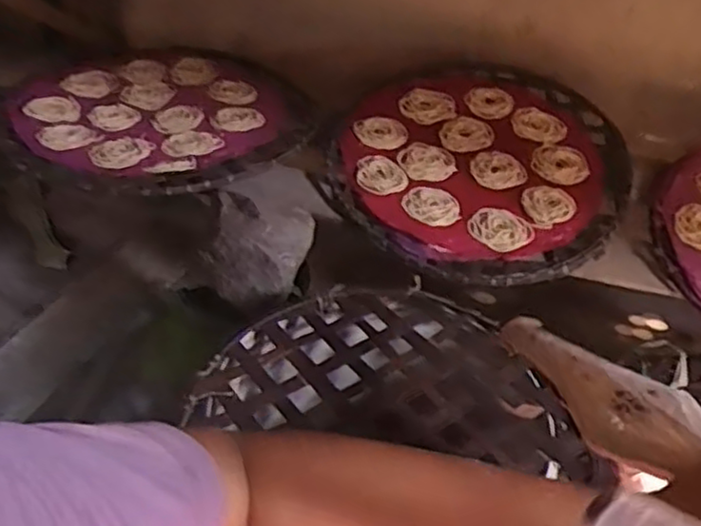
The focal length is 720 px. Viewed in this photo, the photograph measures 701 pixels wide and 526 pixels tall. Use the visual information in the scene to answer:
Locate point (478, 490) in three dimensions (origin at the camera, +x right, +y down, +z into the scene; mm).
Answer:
(66, 116, 373)

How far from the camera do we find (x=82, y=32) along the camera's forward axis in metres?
1.262

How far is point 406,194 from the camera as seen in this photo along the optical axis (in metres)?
0.930

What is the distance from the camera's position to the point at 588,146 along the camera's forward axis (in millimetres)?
1005

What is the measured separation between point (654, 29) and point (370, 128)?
509mm

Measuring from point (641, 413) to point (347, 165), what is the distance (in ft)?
2.018

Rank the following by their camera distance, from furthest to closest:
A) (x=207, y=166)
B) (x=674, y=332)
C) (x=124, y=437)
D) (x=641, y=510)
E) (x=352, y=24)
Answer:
(x=352, y=24) → (x=674, y=332) → (x=207, y=166) → (x=124, y=437) → (x=641, y=510)

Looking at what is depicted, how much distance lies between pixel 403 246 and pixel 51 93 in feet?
1.733

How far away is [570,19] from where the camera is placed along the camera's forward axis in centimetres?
118.5

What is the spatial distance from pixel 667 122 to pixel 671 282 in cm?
47.3

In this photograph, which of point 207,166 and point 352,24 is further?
point 352,24

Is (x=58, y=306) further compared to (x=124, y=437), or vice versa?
(x=58, y=306)

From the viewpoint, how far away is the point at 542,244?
2.912ft

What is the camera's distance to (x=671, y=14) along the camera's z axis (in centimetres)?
111.3

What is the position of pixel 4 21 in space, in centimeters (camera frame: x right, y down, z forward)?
(-54.2, -37.8, 113.1)

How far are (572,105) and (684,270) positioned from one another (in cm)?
31.2

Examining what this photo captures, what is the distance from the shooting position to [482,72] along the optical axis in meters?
1.116

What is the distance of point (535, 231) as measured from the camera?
89.6 centimetres

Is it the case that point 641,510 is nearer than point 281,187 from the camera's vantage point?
Yes

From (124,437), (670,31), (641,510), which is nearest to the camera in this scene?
(641,510)

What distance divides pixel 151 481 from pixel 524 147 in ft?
2.592

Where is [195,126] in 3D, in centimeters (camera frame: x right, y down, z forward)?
(-20.3, -17.9, 94.9)

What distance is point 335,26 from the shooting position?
4.849 feet
